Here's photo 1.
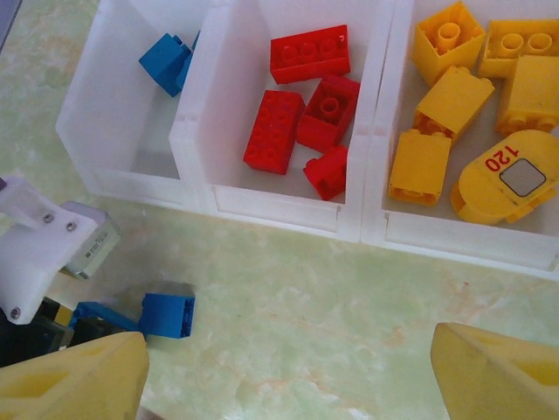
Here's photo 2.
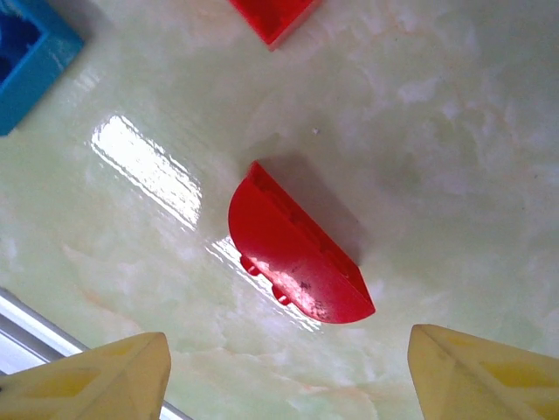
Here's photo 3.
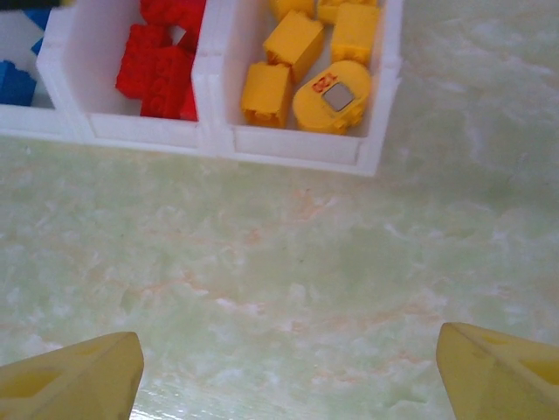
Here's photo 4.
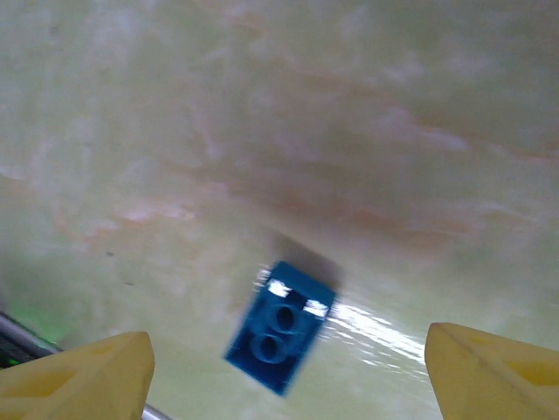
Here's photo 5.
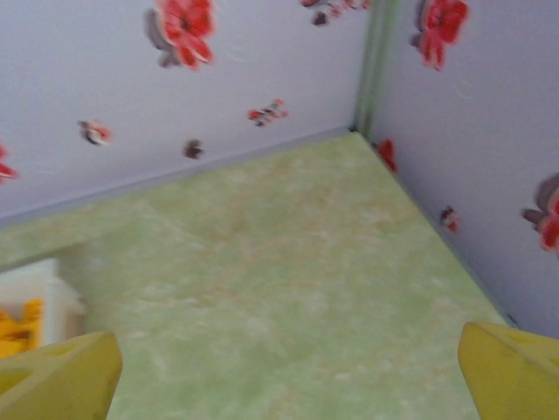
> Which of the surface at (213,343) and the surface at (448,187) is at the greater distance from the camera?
the surface at (448,187)
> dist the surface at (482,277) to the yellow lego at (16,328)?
23.5 inches
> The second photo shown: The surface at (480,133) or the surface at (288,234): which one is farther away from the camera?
the surface at (480,133)
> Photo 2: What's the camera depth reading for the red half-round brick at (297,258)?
4.3 inches
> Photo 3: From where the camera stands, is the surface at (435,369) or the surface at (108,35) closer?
the surface at (435,369)
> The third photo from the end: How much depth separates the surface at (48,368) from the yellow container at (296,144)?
6.9 inches
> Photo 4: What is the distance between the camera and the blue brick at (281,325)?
5.7 inches
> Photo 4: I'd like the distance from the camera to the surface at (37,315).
8.3 inches
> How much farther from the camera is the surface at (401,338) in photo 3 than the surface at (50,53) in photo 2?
5.7 inches
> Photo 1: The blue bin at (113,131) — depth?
12.1 inches
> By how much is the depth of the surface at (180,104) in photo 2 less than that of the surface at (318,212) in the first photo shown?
3.8 inches
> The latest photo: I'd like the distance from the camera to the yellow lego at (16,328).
15.1 inches
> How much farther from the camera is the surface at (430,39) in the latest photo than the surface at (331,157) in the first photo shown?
8.6 inches
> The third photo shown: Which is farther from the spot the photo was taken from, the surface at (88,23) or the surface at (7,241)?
the surface at (7,241)
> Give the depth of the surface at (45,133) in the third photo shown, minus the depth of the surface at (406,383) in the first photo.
2.5 inches
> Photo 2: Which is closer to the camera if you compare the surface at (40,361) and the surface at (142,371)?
the surface at (142,371)
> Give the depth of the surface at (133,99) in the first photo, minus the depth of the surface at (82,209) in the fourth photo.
5.0 inches
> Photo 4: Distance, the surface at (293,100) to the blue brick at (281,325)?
3.9 inches
